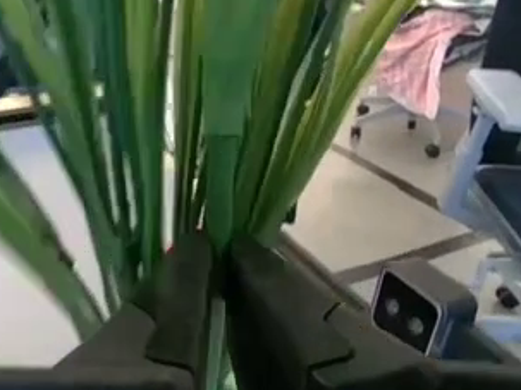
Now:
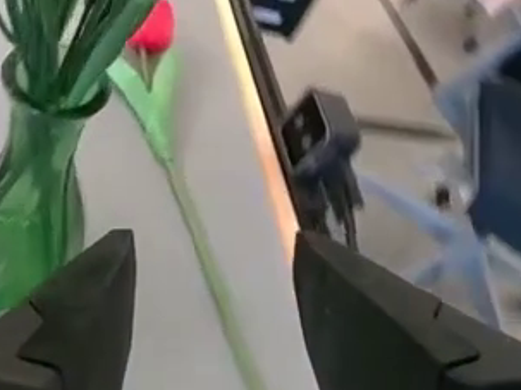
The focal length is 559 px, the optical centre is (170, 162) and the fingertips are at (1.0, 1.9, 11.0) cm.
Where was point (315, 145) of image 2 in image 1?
[433, 326]
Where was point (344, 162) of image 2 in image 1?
[471, 329]
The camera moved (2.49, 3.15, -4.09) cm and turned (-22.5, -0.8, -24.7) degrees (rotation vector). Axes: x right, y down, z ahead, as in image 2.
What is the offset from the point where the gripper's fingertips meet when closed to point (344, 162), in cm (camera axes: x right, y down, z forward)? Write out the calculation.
Same point in image 1: (471, 329)
Lens distortion: small
With the camera's turn undone = (471, 329) rotated by (22.5, 0.8, 24.7) degrees = (412, 215)
Disparity in x = 412 - 344 = 68 px
Pixels from centre = 412 - 170 = 242 px
Depth = (focal length * move right - pixels from centre * move ahead) / disparity = (559 * 2.49 - 242 * (-4.09)) / 68 = (1391.91 - (-989.78)) / 68 = 2381.69 / 68 = 35.0 cm
Right of the camera = (x - centre x) * depth / focal length = (344 - 170) * 35.0 / 559 = 10.9 cm
Down from the camera = (y - centre y) * depth / focal length = (162 - 162) * 35.0 / 559 = 0.0 cm
Offset = (right, down, depth) - fingertips = (10.9, 0.0, 35.0) - (1.0, 1.9, 11.0) = (9.9, -1.9, 24.0) cm
If I closed now, would that point be between the fingertips? no
